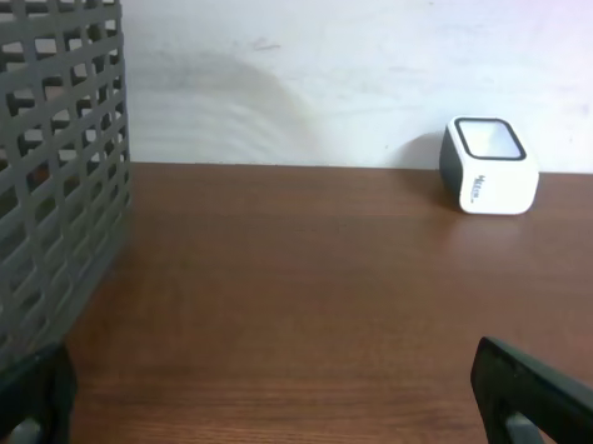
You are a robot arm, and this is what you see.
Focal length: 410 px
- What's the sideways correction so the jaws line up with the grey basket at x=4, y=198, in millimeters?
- 156 mm left
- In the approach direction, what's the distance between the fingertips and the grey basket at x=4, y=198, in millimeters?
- 142 mm
